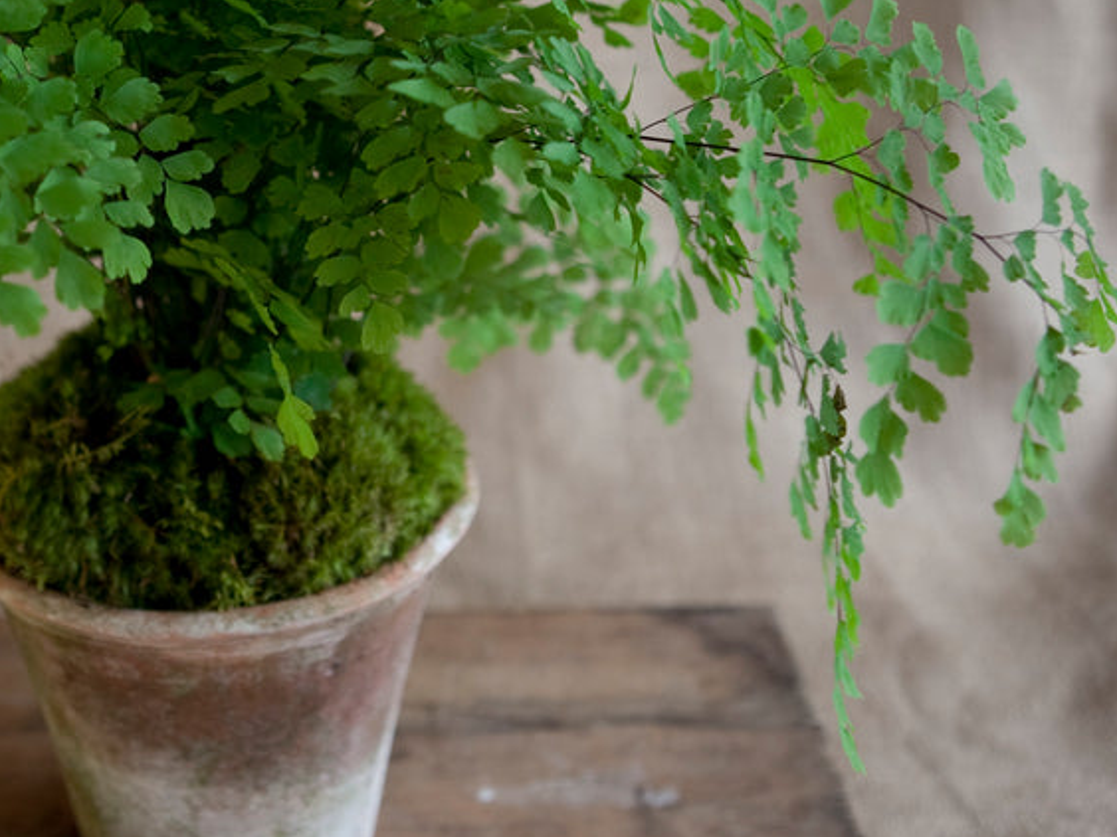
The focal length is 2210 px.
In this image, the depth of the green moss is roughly 60.1 centimeters.
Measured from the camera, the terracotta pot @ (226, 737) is 61.1 centimeters away.
